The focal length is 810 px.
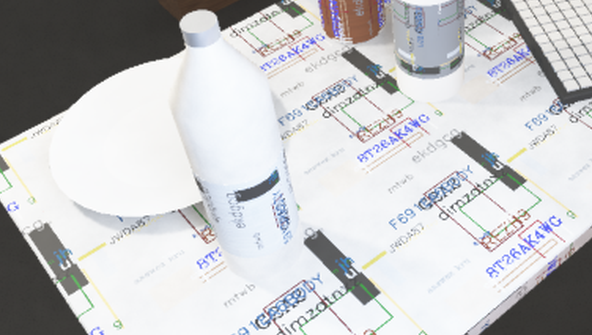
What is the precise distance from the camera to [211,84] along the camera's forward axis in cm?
69.5

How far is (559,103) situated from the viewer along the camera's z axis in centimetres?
98.1

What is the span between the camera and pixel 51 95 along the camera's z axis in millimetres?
2599

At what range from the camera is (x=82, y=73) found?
8.692ft

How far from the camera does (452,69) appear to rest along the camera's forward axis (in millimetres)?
983

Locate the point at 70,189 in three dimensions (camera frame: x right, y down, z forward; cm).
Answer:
(-25.1, 2.2, 97.9)

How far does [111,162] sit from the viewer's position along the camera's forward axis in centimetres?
102.1

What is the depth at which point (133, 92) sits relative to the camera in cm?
109.0

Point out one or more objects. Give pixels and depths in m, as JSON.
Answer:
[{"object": "keyboard", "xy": [561, 19], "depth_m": 1.060}]

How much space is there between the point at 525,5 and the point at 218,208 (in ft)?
1.815

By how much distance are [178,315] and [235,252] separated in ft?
0.285

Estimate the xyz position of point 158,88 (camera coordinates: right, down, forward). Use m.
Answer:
(-0.176, -0.104, 1.091)

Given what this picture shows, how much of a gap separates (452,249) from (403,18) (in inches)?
10.77

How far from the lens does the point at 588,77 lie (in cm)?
97.9
